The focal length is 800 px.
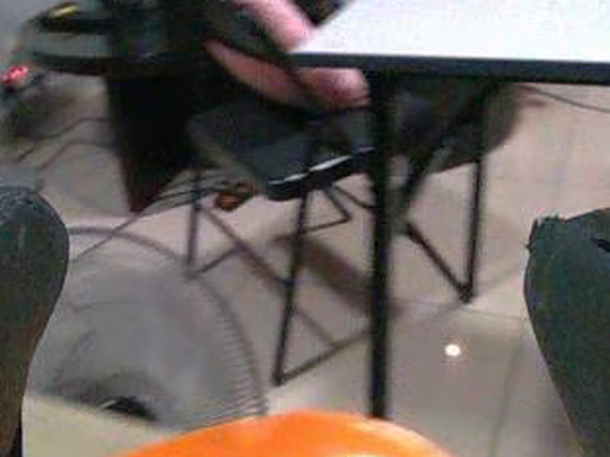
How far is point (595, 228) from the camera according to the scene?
9.6cm

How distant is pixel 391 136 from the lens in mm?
794

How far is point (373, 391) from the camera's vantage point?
91.1 centimetres

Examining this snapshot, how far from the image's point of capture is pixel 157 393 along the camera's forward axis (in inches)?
32.98

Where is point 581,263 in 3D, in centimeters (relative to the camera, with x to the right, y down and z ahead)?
(3.0, 0.4, 9.2)

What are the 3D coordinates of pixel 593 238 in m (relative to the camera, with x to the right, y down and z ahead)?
(0.032, 0.001, 0.094)

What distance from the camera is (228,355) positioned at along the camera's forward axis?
0.938m

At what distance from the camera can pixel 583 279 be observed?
0.091m

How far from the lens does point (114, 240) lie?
0.880m

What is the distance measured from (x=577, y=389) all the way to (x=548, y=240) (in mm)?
19

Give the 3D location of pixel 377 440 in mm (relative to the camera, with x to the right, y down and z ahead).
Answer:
(24, 70, 276)

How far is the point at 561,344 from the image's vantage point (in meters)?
0.097

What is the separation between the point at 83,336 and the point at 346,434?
61.4 centimetres

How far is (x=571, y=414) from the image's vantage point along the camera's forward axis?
98mm
